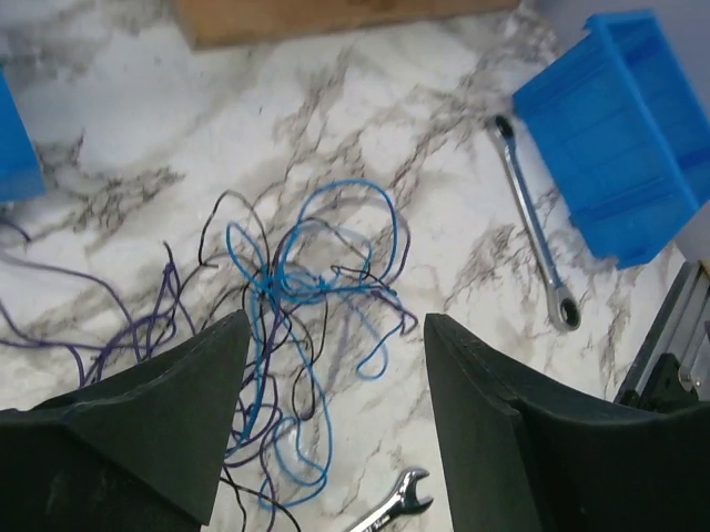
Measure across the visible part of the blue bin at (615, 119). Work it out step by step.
Actual size ≈ 20.5 cm
Opposite edges: (577, 46), (673, 236)
Size in the image = √((673 - 577)² + (236 - 46)²) = 213 px
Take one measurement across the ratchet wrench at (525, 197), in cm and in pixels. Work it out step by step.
Actual size ≈ 22.8 cm
Opposite edges: (498, 116), (570, 330)
Size in the image = √((570 - 498)² + (330 - 116)²) = 226 px
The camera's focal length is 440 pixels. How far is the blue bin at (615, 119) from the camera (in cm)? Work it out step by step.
Distance from the camera = focal length × actual size / size in the image = 440 × 20.5 / 213 = 42.3 cm
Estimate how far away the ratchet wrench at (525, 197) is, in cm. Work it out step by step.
Distance from the camera = focal length × actual size / size in the image = 440 × 22.8 / 226 = 44.4 cm
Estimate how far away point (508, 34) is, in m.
0.52
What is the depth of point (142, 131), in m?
0.27
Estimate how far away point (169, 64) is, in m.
0.29
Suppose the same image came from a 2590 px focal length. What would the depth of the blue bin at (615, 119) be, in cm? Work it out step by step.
Distance from the camera = focal length × actual size / size in the image = 2590 × 20.5 / 213 = 249.3 cm
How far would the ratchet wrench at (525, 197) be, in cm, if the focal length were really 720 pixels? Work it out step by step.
Distance from the camera = focal length × actual size / size in the image = 720 × 22.8 / 226 = 72.6 cm
